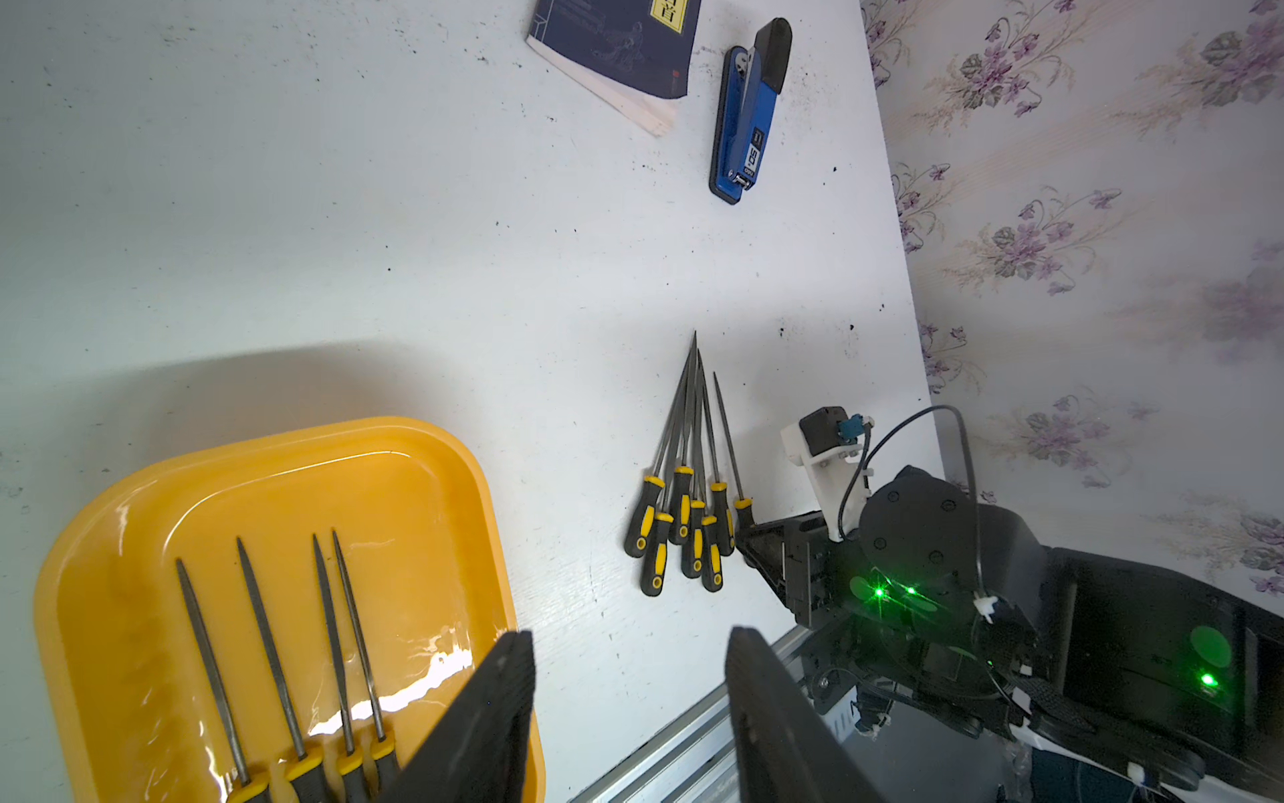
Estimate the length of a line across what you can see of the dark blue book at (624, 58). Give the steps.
Actual span ~ 13.7 cm
Opposite edges: (530, 45), (688, 68)
Span in pixels = sqrt((688 - 530)**2 + (68 - 45)**2) = 160 px
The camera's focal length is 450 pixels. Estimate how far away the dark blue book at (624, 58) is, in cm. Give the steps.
Distance = focal length * actual span / span in pixels = 450 * 13.7 / 160 = 38.5 cm
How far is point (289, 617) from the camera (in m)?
0.251
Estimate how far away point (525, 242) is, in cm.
33.9
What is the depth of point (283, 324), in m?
0.260
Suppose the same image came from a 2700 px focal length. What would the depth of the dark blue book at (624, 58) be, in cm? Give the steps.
Distance = focal length * actual span / span in pixels = 2700 * 13.7 / 160 = 231.2 cm
